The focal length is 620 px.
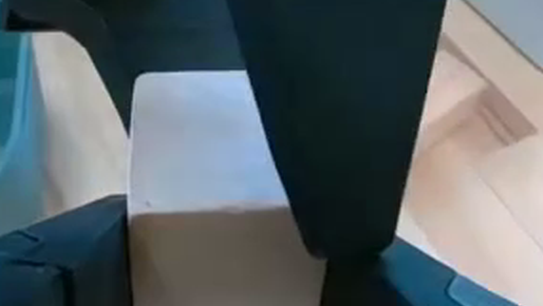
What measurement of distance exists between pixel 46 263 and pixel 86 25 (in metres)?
0.069

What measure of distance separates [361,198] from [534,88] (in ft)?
1.028

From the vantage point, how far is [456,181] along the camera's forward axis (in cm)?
32.7

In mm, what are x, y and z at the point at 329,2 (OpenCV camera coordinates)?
(6, -17, 72)

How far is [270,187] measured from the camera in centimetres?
9.3

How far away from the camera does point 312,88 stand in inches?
2.89

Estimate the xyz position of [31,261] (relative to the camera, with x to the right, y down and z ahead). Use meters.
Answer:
(-0.027, 0.012, 0.065)

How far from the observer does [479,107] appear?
1.157ft

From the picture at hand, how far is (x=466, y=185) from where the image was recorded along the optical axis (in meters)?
0.326

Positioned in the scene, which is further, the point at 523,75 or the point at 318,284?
the point at 523,75

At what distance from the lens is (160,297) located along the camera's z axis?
0.316 ft

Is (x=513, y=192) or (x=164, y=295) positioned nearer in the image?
(x=164, y=295)

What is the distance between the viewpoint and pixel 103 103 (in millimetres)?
343

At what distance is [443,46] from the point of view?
1.233 ft

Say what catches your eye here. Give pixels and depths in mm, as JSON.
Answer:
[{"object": "tan wooden block", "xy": [211, 230], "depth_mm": 91}]

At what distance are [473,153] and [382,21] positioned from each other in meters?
0.275

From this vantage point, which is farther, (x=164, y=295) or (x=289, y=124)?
(x=164, y=295)
